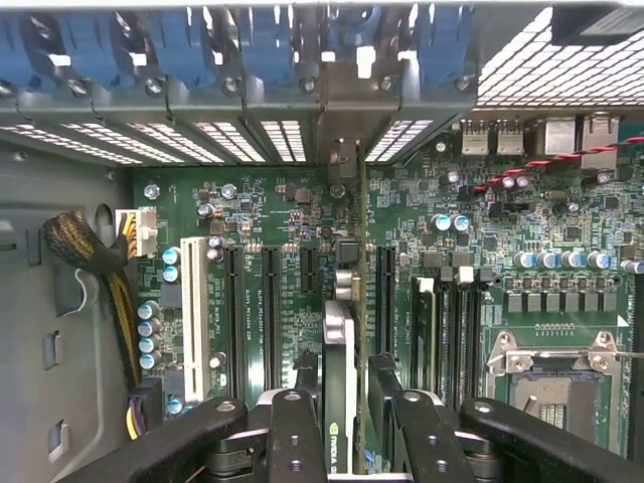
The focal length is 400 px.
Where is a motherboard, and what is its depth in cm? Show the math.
Position in the image: (497, 296)
Opposite edges: (148, 258), (634, 298)
Size in the image = √((634 - 148)² + (298 - 258)²) = 488 px
Real size ≈ 27.1 cm
Distance = focal length × real size / size in the image = 400 × 27.1 / 488 = 22.2 cm
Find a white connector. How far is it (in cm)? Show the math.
Position in the image: (144, 216)
Opposite edges: (135, 210), (137, 256)
Size in the image = √((137 - 135)² + (256 - 210)²) = 46 px
Real size ≈ 2.3 cm
Distance = focal length × real size / size in the image = 400 × 2.3 / 46 = 20.0 cm
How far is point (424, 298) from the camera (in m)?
0.20
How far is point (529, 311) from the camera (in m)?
0.22
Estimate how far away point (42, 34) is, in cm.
9.7
